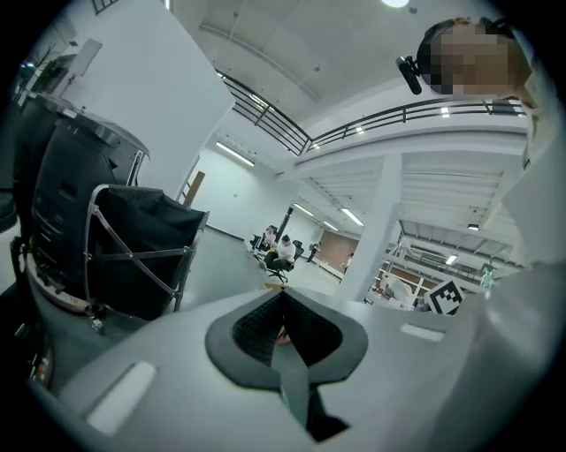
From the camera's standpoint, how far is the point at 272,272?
3192mm

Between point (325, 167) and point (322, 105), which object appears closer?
point (325, 167)

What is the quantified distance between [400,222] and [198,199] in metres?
4.291

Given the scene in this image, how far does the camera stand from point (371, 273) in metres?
1.116

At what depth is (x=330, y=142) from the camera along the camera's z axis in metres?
2.930

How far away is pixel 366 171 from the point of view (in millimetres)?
2248

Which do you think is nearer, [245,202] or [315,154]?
[315,154]

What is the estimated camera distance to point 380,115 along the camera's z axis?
175.0cm

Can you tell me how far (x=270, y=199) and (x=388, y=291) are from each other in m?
3.940

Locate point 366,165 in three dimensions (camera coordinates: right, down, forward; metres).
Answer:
(1.269, -0.894, 1.745)

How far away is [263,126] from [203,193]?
7.869 ft

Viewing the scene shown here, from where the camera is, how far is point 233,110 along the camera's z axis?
7.717ft

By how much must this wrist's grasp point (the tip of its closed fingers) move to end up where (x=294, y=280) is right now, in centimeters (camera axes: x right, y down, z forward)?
(30.3, 151.3, 344.4)

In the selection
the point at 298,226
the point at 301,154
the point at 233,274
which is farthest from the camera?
the point at 298,226

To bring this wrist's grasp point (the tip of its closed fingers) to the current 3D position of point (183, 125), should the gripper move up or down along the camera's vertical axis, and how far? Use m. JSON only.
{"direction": "up", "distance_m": 0.963}

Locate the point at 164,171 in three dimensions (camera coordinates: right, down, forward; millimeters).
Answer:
(-1053, -471, 922)

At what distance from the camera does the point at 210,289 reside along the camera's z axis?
4.252 ft

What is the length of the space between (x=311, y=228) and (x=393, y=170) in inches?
179.95

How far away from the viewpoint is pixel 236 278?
1.818 metres

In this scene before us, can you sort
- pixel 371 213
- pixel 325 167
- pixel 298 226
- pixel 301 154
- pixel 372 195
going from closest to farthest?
pixel 371 213 → pixel 325 167 → pixel 372 195 → pixel 301 154 → pixel 298 226

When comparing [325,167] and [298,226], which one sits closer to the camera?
[325,167]

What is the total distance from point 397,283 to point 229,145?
14.981ft

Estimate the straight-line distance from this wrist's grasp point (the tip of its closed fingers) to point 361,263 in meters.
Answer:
1.357

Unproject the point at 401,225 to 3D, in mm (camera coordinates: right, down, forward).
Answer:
(1389, 16, 1262)

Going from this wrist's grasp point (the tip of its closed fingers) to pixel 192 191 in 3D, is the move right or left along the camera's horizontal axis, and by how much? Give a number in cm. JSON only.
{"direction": "left", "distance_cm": 174.1}

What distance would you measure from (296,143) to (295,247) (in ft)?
9.457

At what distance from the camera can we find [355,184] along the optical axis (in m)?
2.795
